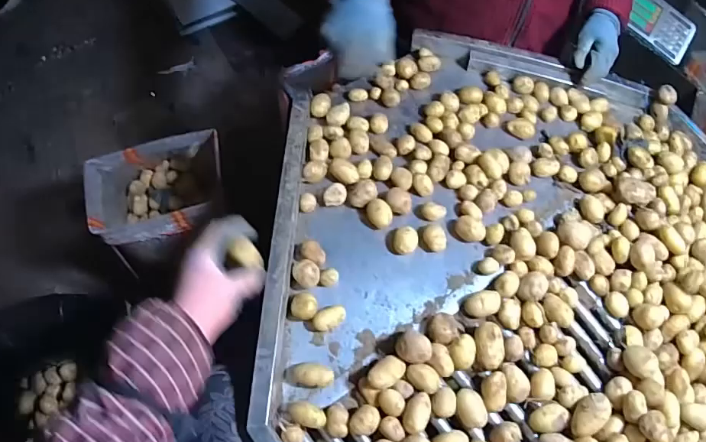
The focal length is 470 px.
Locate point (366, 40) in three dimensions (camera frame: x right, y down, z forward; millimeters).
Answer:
(25, -264, 655)

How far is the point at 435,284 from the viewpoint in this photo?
0.656 meters

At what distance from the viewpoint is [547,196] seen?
728mm

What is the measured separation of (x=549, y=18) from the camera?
0.796 metres

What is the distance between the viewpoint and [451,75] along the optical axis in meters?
0.864

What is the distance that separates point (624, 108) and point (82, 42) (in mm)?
2090

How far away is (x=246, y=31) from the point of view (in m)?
1.891

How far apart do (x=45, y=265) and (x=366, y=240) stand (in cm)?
127.6

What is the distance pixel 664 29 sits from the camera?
42.74 inches

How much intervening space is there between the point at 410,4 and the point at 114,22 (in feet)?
5.322

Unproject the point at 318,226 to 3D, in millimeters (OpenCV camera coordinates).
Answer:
(-52, 9, 699)

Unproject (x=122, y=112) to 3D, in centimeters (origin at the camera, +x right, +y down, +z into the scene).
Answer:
(-89.1, -43.2, 164.4)

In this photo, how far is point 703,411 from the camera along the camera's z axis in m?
0.492

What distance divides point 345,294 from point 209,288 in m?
0.242

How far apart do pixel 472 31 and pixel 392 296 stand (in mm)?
527

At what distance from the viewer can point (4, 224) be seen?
132.5 cm

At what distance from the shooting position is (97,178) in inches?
35.73
